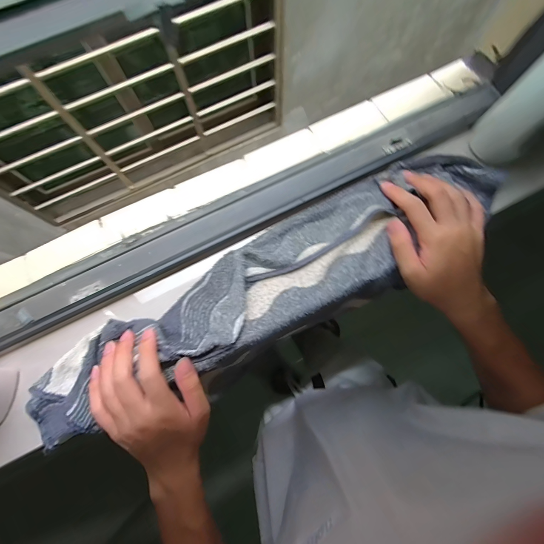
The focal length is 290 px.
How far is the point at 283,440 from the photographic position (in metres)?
0.475

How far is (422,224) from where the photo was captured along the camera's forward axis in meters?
0.320

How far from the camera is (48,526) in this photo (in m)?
0.808

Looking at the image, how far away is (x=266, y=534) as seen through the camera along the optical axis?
1.362 ft

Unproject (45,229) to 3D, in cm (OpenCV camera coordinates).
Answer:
(-106.4, -19.8, 140.0)

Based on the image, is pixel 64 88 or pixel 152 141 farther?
pixel 152 141

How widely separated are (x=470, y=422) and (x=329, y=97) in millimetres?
1575

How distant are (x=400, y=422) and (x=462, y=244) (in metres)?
0.234

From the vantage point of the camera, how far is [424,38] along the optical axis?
4.745 ft

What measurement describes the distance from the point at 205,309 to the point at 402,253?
227 mm

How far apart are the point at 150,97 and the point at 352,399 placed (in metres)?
1.408

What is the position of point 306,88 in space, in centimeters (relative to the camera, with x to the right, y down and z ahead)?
(15.9, -84.3, 137.7)

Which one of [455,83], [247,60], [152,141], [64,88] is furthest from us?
[152,141]

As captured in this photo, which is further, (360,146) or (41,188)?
(41,188)

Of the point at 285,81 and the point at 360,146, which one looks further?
the point at 285,81

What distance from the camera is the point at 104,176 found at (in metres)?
1.414

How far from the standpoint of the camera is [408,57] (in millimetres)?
1557

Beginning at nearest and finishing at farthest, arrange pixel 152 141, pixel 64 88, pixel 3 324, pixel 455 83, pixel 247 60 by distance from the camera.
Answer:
pixel 3 324
pixel 455 83
pixel 64 88
pixel 247 60
pixel 152 141

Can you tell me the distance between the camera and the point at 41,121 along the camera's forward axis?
1.140m

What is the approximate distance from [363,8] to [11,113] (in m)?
1.375

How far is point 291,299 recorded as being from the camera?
12.77 inches

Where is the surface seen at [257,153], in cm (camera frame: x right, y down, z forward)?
(-1.9, -15.7, 39.7)

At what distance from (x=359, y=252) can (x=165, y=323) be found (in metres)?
0.228
